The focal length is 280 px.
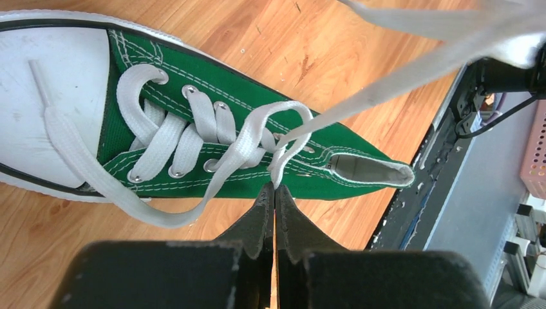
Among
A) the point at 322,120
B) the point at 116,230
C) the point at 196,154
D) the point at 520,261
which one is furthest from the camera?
the point at 520,261

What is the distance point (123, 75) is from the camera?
11.9 cm

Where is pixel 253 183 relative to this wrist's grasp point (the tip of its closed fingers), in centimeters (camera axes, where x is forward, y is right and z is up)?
(0.8, -1.2, 0.3)

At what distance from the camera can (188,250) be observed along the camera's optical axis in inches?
1.33

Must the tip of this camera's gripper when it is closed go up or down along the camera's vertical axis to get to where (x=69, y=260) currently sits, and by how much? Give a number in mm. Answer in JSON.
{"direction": "down", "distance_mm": 40}

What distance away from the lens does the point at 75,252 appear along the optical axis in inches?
6.08

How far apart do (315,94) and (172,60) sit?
13.7cm

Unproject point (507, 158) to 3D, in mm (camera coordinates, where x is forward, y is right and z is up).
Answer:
(600, 501, -2)

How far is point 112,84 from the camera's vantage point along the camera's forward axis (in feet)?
0.39

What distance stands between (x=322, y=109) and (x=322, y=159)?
86 millimetres

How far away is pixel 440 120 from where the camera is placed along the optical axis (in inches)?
15.47

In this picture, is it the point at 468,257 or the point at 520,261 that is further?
the point at 520,261

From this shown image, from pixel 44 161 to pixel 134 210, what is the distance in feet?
0.13

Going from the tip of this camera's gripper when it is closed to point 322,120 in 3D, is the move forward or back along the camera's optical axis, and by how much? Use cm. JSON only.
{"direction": "back", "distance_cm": 4.5}

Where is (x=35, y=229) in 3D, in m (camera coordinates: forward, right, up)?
(0.143, -0.126, -0.037)

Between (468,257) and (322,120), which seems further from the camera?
(468,257)

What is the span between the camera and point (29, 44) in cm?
10.3

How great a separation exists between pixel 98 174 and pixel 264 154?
0.08 meters

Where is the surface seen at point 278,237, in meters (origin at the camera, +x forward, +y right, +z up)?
(0.082, 0.000, -0.024)

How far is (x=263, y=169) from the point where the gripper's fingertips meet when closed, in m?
0.01

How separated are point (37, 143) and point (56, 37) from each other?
4.2 centimetres

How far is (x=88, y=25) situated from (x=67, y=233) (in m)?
0.11

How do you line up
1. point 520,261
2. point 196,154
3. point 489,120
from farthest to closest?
point 520,261 > point 489,120 > point 196,154

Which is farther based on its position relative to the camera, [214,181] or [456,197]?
[456,197]

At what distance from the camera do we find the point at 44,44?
106mm

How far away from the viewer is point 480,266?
1.898ft

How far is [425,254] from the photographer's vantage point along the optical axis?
0.03 meters
